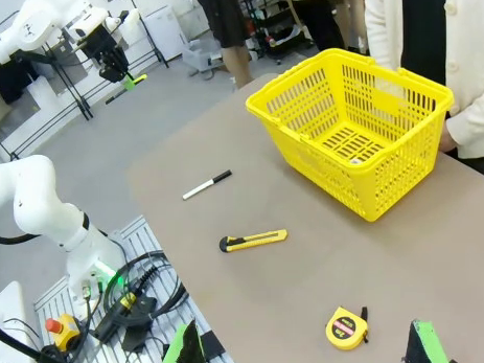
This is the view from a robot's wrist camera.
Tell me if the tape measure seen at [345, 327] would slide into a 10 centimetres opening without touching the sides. yes
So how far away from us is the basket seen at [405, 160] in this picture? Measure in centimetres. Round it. 63 centimetres
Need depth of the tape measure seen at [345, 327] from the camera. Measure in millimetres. 575 millimetres
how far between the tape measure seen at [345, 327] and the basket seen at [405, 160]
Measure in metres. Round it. 0.29 metres
